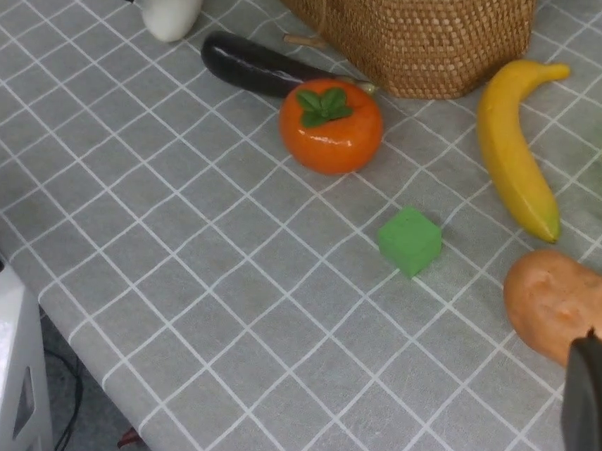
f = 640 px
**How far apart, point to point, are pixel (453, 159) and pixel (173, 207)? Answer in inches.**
About 10 in.

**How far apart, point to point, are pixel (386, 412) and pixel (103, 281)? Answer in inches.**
About 10 in.

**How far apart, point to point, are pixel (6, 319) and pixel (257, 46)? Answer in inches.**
About 12 in.

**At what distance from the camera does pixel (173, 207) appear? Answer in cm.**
Somewhere near 56 cm.

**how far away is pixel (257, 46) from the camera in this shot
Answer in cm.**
59 cm.

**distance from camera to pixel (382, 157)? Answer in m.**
Estimated at 0.55 m.

